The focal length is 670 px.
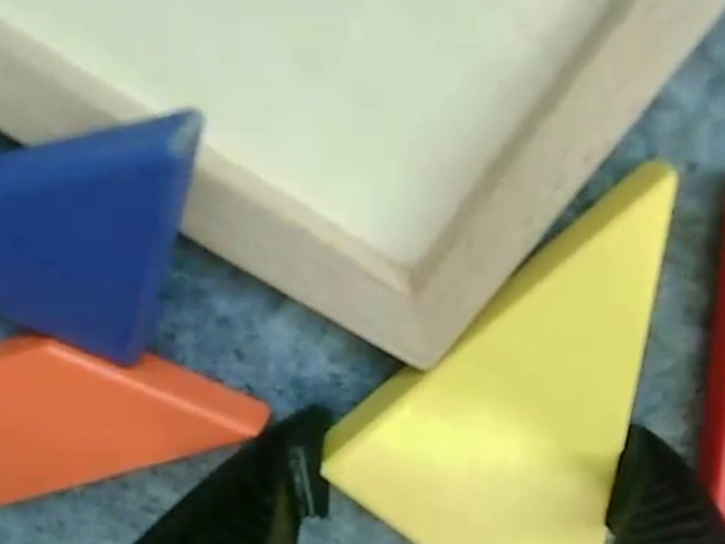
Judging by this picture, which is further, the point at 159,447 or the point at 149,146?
the point at 159,447

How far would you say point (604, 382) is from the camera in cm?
9.4

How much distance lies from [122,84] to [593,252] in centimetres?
6.1

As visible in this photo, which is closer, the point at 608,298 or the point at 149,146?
the point at 149,146

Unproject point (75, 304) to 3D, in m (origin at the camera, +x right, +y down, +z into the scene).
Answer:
(-0.035, 0.004, 0.085)

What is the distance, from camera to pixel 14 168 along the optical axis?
0.242 feet

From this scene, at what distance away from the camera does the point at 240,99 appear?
0.082 meters

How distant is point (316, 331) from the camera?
9.8 centimetres

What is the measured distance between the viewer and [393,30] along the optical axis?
78 millimetres

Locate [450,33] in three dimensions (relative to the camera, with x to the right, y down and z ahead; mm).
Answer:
(10, -27, 77)

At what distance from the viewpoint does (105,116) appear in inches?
3.08

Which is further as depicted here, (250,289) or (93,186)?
(250,289)

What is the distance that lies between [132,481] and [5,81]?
0.218ft

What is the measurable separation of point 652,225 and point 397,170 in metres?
0.033

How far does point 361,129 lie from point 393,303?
0.89 inches

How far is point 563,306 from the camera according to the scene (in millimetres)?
90

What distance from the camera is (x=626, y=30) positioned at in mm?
73
